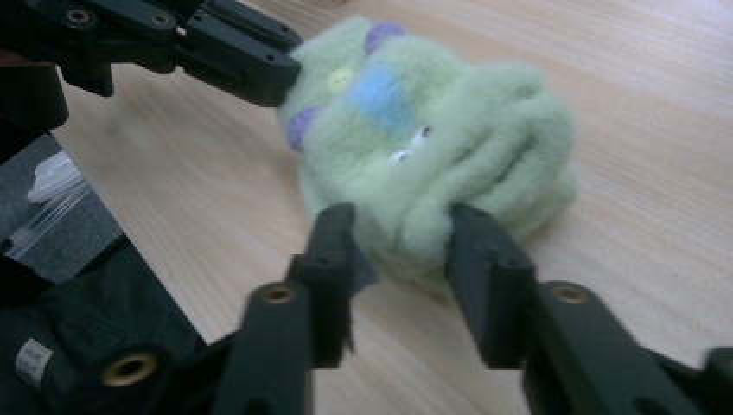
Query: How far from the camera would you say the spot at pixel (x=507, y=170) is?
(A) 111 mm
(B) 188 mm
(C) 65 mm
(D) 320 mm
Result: A
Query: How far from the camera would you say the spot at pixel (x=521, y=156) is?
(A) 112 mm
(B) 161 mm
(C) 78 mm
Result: A
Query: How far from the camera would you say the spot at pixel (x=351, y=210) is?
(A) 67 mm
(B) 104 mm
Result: B
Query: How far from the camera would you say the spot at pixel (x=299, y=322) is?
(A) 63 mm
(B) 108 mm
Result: A
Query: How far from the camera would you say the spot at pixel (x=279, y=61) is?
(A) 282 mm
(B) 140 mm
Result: B
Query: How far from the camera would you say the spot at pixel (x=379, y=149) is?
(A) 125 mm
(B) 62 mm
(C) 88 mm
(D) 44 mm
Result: A
